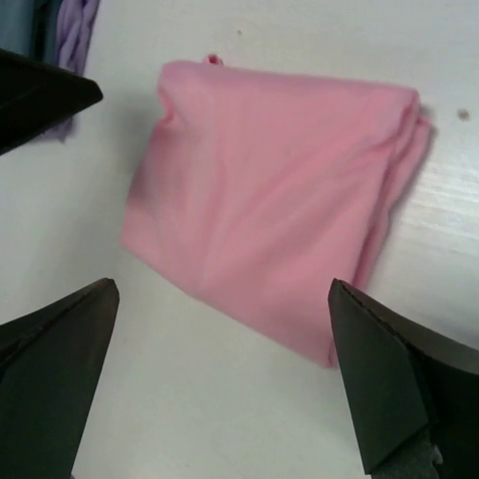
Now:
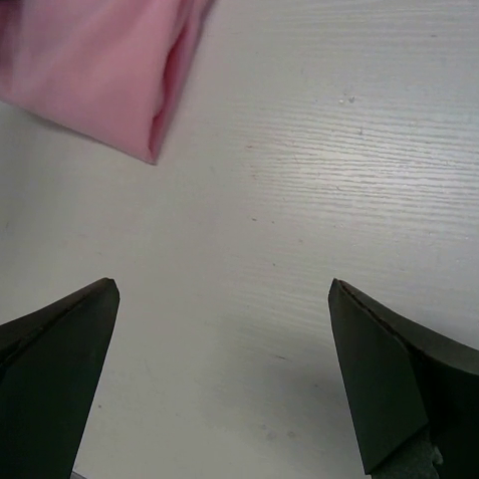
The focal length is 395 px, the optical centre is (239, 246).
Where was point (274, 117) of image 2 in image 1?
hidden
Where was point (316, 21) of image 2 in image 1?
[456, 269]
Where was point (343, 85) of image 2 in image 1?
hidden
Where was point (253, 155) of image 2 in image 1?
hidden
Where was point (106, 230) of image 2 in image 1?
[208, 386]
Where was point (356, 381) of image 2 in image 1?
on the gripper
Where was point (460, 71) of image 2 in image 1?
out of view
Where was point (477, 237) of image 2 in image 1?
out of view
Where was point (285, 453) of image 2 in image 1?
out of view
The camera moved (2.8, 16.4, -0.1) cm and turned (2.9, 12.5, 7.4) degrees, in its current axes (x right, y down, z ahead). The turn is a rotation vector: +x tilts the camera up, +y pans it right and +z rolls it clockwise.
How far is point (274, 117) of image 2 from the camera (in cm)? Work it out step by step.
Same point in image 1: hidden, so can't triangulate
Depth by eye ≈ 27.3 cm
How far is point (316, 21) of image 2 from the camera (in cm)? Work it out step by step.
Same point in image 1: (456, 269)
Lens distortion: small
Corrected for the turn = (456, 269) rotated by (-2.9, -12.5, -7.4) degrees = (357, 266)
Parallax in y = 266 - 21 = 245 px
Pixels from centre = 266 - 246 = 20 px
Depth = (focal length × move down - pixels from centre × move ahead) / parallax = (395 × 16.4 - 20 × (-0.1)) / 245 = (6478 - (-2)) / 245 = 6480 / 245 = 26.4 cm
